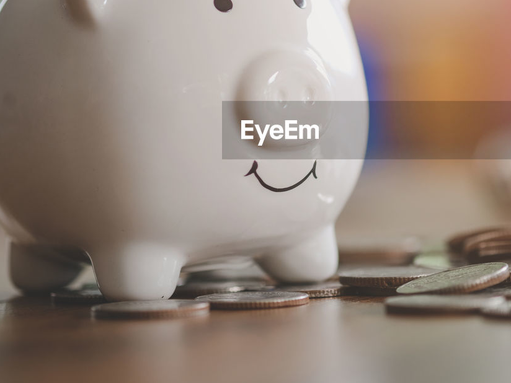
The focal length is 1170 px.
The distance from the camera to the coin @ (439,303) is two hundred twenty-nine millimetres.
Measured from the camera, the spot at (224,85) is two hundred fifty-four millimetres away.
The piggy bank @ (161,90) appears at a camera distance of two hundred fifty millimetres.
